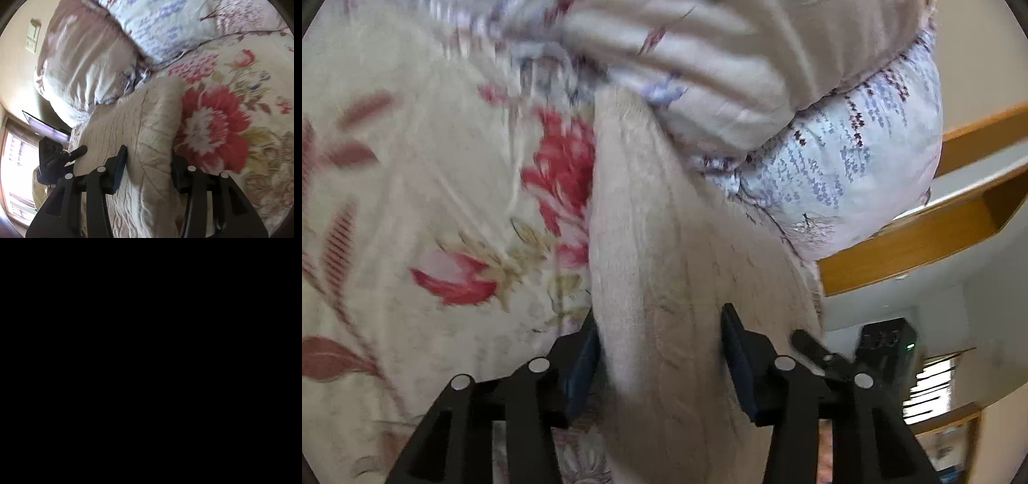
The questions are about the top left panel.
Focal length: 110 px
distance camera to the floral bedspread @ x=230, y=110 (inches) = 4.0
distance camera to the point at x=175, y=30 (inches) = 5.6
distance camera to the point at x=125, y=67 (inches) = 8.6
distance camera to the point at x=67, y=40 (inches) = 6.4
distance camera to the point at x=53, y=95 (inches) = 10.7
